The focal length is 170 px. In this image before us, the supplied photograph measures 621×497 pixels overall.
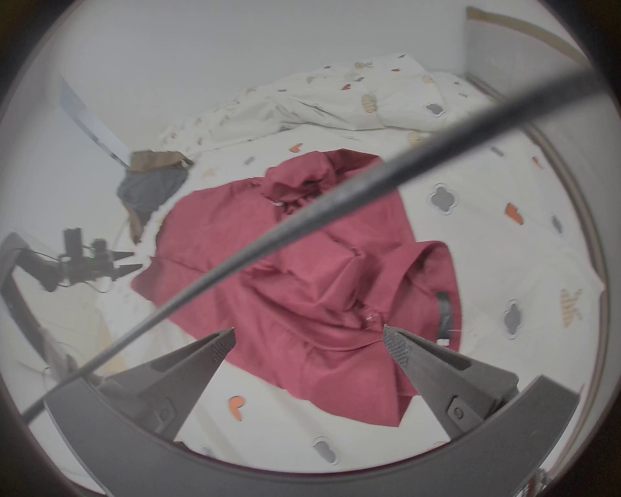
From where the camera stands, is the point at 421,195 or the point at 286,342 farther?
the point at 421,195

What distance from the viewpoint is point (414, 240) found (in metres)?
0.198

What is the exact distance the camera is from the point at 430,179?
0.229 m

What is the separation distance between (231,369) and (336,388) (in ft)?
0.549

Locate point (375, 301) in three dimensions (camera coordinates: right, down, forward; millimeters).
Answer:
(71, 56, 169)

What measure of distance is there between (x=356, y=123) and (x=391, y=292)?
36.9 cm

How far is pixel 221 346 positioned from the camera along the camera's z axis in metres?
0.073

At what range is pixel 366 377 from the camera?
4.86 inches

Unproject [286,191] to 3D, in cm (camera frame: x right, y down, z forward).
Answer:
(-3.6, -8.6, 24.4)

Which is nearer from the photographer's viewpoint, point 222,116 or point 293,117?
point 293,117

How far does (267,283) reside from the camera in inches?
9.28

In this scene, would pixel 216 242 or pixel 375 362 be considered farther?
pixel 216 242

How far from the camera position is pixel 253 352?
0.599ft

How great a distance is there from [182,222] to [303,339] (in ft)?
1.481

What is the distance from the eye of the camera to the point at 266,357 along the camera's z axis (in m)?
0.177

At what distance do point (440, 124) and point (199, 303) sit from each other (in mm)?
562

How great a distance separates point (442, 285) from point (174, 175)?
33.59 inches

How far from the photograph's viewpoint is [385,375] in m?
0.121

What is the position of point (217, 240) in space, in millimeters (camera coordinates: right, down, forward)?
(-191, -17, 319)

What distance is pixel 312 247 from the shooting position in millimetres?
172

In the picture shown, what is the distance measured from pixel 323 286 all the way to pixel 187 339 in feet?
0.951

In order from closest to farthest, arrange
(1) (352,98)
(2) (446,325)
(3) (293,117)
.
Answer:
(2) (446,325), (1) (352,98), (3) (293,117)

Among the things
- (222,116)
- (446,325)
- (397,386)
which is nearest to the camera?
(397,386)
